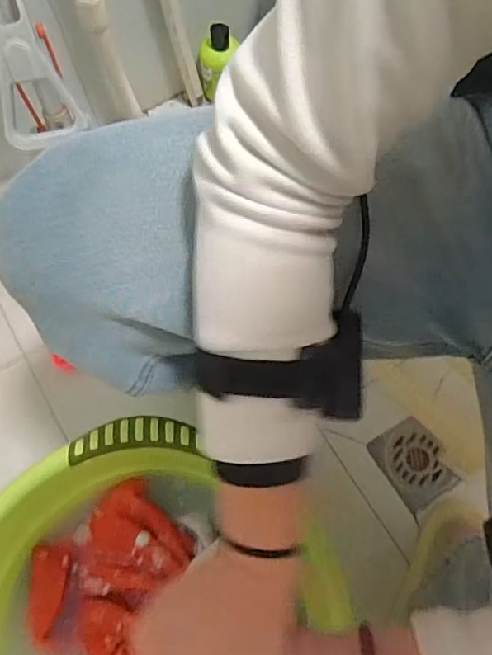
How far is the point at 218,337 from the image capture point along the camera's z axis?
0.278 metres

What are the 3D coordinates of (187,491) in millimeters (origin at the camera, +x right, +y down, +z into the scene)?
(-71, 199, 661)

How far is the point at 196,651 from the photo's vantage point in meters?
0.273

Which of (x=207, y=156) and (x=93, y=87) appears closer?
(x=207, y=156)

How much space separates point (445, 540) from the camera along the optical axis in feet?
2.029

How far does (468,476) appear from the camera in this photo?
28.24 inches

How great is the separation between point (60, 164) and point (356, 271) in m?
0.191

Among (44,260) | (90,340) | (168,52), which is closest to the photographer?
(44,260)

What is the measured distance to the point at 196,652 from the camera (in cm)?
27.2

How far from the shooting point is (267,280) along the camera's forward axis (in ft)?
0.871

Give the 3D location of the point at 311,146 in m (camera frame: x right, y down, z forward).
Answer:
(0.029, -0.080, 0.230)

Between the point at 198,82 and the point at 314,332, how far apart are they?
2.449 ft

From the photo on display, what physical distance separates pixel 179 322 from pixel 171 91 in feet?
2.442

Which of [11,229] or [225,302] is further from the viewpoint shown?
[11,229]

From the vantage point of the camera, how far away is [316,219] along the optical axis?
10.62 inches

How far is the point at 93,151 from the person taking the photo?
0.313 m

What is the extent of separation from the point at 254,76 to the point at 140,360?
7.98 inches

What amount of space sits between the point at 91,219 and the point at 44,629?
52.0 centimetres

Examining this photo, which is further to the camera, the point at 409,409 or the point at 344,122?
the point at 409,409

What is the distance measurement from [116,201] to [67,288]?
0.058 m

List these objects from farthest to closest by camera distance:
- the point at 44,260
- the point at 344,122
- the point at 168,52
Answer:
the point at 168,52 > the point at 44,260 > the point at 344,122

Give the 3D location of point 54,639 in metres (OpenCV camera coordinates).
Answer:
(-0.211, 0.343, 0.608)

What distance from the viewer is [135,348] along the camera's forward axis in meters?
0.354
